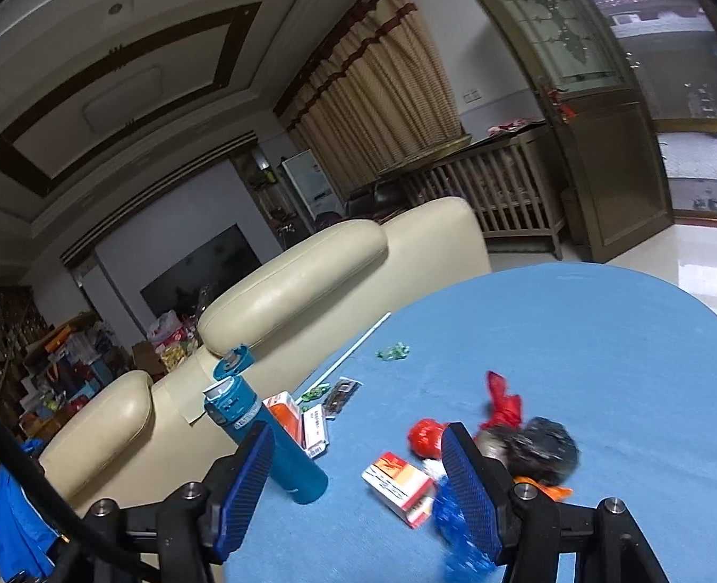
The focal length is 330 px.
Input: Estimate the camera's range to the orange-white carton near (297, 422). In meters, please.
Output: The depth is 0.538 meters.
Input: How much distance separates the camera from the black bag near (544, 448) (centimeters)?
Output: Depth: 22.9 centimeters.
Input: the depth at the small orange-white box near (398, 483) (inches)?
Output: About 12.1 inches.
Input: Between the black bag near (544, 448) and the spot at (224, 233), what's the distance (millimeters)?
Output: approx 4249 millimeters
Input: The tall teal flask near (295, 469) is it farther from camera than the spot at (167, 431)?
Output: No.
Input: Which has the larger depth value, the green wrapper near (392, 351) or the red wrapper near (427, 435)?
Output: Farther: the green wrapper
